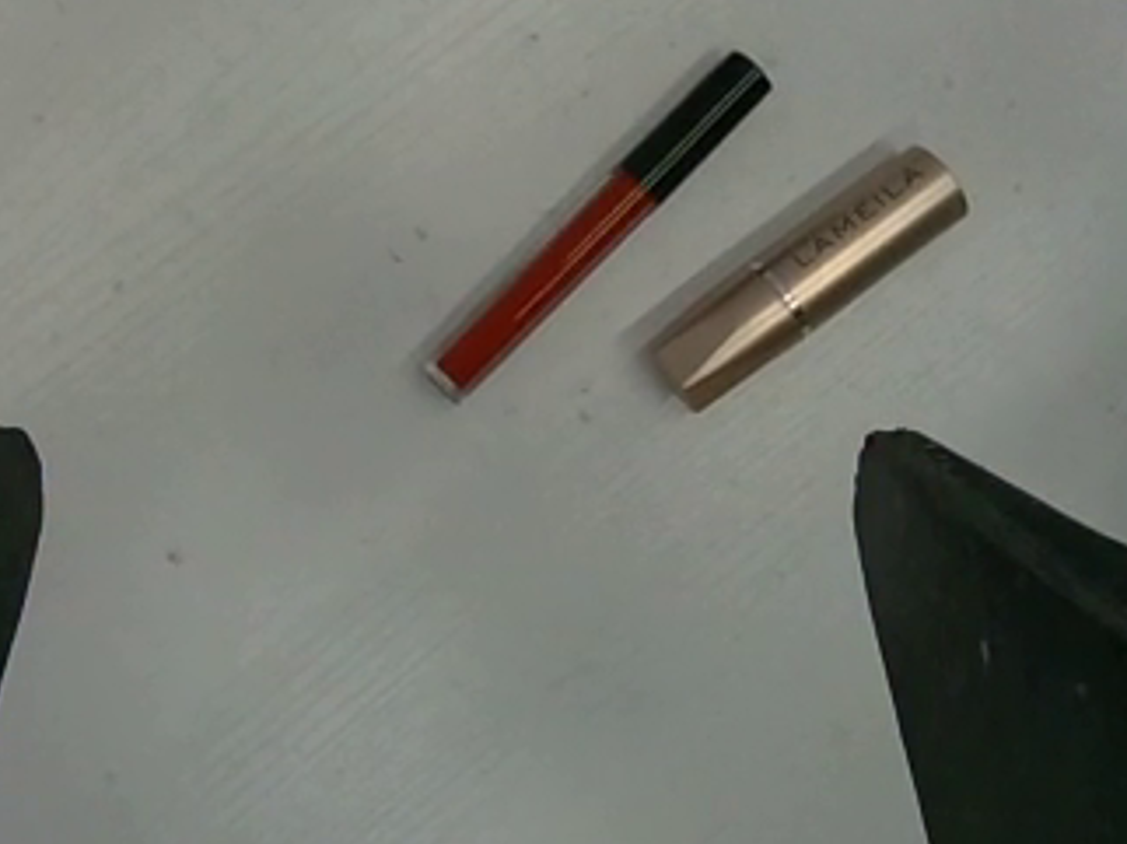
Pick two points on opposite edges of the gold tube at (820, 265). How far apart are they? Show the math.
True size ≈ 8.0 cm
Edges: (667, 381), (947, 170)
Size in pixels = √((947 − 667)² + (381 − 170)²) = 351 px
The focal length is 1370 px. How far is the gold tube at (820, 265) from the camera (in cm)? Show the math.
Depth = focal length × true size / size in pixels = 1370 × 8.0 / 351 = 31.2 cm
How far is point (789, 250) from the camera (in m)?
0.316
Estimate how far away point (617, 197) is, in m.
0.313
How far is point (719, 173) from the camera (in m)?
0.325
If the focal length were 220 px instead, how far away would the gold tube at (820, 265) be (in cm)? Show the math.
Depth = focal length × true size / size in pixels = 220 × 8.0 / 351 = 5.0 cm
